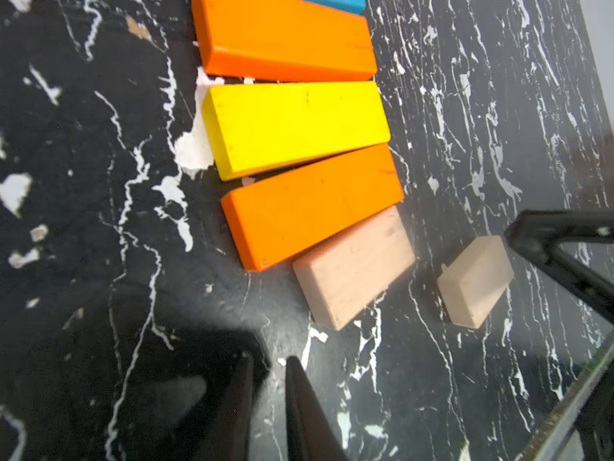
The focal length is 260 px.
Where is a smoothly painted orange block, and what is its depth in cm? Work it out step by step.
Position in the image: (297, 207)
Opposite edges: (302, 167), (326, 237)
Apparent size = √((326 − 302)² + (237 − 167)²) = 74 px
Physical size ≈ 2.8 cm
Depth = focal length × physical size ÷ apparent size = 260 × 2.8 ÷ 74 = 9.8 cm
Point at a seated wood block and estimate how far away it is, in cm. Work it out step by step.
Position in the image: (474, 282)
Opposite edges: (452, 263), (500, 296)
Apparent size = √((500 − 452)² + (296 − 263)²) = 58 px
Physical size ≈ 3.5 cm
Depth = focal length × physical size ÷ apparent size = 260 × 3.5 ÷ 58 = 15.7 cm
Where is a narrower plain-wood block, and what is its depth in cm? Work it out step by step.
Position in the image: (345, 271)
Opposite edges: (338, 233), (374, 297)
Apparent size = √((374 − 338)² + (297 − 233)²) = 73 px
Physical size ≈ 3.0 cm
Depth = focal length × physical size ÷ apparent size = 260 × 3.0 ÷ 73 = 10.7 cm
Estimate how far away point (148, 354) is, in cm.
8.5
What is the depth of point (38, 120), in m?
0.08
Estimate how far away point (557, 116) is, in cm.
29.3
